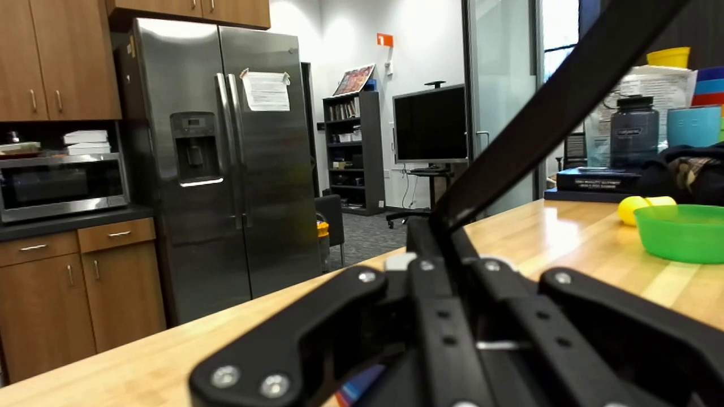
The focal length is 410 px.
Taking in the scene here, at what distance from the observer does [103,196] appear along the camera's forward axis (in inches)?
94.33

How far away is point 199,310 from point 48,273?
0.729m

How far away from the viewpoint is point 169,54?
2.165 m

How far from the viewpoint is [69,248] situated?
80.72 inches

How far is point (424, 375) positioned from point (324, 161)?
6110 millimetres

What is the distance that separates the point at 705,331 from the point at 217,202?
7.886 ft

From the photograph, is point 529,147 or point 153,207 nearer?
point 529,147

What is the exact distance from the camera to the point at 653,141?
35.12 inches

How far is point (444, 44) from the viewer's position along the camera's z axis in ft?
14.833

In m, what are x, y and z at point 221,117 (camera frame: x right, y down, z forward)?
(-0.796, -0.484, 2.343)

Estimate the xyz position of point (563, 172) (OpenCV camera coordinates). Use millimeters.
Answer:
(443, -68, 918)

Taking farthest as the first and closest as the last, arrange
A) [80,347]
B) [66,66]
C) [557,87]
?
[66,66] > [80,347] > [557,87]

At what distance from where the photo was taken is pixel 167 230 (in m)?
2.183

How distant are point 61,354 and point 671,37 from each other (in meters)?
2.815

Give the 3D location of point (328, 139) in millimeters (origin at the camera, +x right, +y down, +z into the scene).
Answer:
(-493, -927, 5979)

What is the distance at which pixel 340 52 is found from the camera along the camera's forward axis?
564.9 cm

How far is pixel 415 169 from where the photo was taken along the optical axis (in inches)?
204.30

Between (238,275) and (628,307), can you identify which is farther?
(238,275)

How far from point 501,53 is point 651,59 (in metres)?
2.864

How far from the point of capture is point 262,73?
2.445 metres

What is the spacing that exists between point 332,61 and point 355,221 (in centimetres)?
225.0

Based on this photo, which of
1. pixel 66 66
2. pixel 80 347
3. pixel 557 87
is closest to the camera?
pixel 557 87

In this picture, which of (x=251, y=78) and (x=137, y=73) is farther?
(x=251, y=78)
